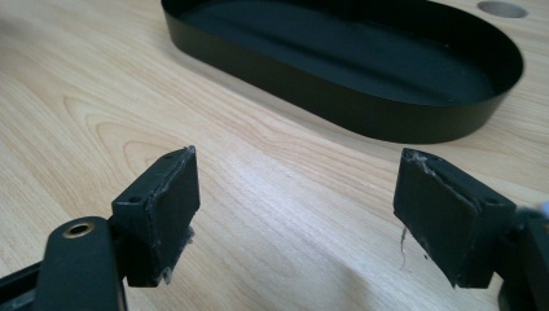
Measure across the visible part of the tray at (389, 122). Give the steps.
True span: about 19.7 cm
Edge pixels: (225, 71), (522, 71)
Apparent span = 522 - 225 = 297 px
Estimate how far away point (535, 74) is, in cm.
22.3
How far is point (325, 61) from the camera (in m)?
0.230
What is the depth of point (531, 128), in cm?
18.0
